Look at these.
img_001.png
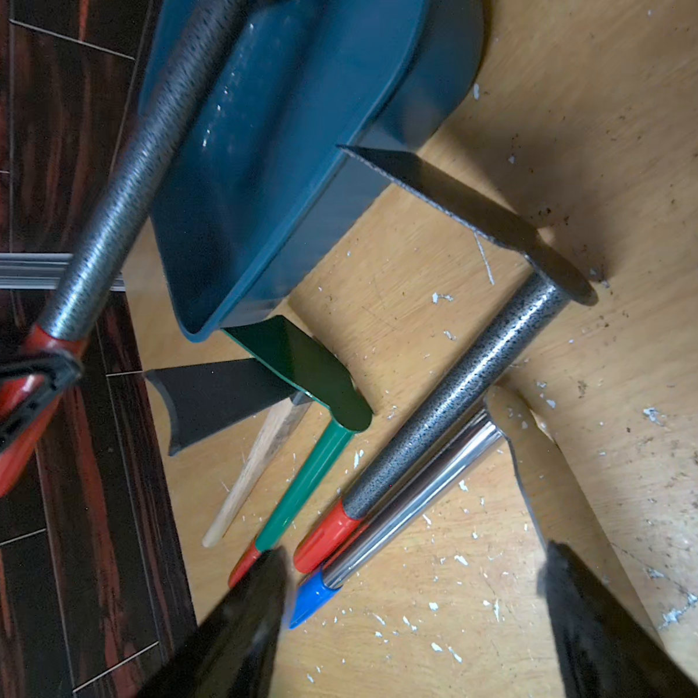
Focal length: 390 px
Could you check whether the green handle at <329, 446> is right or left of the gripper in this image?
left
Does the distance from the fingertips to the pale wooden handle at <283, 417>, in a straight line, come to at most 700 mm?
yes
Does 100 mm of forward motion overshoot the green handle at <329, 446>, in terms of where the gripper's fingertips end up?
no
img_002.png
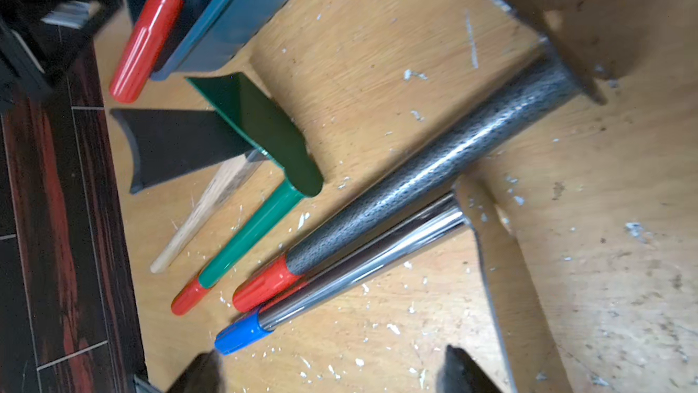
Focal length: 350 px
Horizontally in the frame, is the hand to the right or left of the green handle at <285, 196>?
right
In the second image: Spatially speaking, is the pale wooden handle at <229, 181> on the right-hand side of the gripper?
no
